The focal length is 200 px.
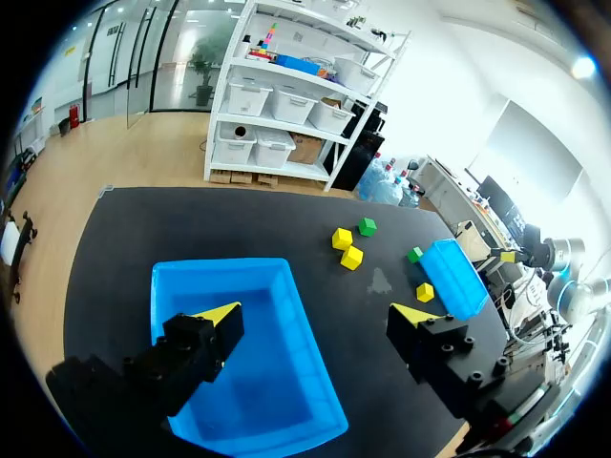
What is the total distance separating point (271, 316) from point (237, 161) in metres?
1.431

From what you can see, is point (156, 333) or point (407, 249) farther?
point (407, 249)

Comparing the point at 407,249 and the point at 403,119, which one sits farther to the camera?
the point at 403,119

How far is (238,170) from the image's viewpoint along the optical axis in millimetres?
1439

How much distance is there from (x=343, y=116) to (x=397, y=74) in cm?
114.2

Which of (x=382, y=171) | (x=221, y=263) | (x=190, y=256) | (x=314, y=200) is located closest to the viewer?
(x=221, y=263)

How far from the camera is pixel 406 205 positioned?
70.60 inches

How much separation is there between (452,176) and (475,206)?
583 millimetres

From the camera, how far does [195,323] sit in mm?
66

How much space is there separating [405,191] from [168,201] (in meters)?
1.908

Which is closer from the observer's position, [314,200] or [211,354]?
[211,354]

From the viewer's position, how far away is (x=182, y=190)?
13.50 inches

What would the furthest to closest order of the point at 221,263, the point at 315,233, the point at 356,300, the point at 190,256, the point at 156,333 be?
the point at 315,233, the point at 356,300, the point at 190,256, the point at 221,263, the point at 156,333

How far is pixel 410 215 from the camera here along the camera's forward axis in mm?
677

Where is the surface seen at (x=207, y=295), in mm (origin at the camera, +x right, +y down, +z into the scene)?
(-148, 86, 241)

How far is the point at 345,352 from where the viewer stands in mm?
266

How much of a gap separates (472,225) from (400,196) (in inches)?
31.68

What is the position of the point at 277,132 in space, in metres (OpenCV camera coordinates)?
(-0.314, -0.846, 1.515)

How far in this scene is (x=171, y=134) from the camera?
1635 millimetres

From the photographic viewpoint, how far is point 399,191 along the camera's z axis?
5.561 feet

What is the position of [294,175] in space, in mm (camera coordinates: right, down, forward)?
(-175, -499, 1677)

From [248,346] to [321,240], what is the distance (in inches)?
9.73

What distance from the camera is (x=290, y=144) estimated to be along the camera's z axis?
146.6cm
